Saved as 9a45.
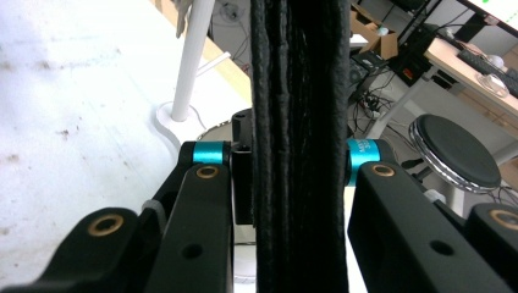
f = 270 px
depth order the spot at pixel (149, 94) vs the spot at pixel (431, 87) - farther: the spot at pixel (431, 87)
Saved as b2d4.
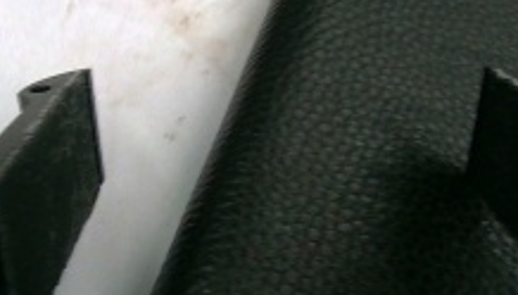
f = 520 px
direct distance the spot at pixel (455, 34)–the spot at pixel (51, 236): 9.9 cm
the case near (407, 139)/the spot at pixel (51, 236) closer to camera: the spot at pixel (51, 236)
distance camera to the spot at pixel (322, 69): 10.6 cm
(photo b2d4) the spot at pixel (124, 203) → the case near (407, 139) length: 5.9 cm
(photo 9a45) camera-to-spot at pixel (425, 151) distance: 81.7 cm
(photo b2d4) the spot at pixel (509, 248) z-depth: 9.6 cm
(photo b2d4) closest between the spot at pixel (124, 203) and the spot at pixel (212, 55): the spot at pixel (124, 203)
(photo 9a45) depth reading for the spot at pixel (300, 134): 7.1 cm
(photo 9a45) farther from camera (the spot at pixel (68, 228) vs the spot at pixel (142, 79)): the spot at pixel (142, 79)
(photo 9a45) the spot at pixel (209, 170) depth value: 8.2 cm
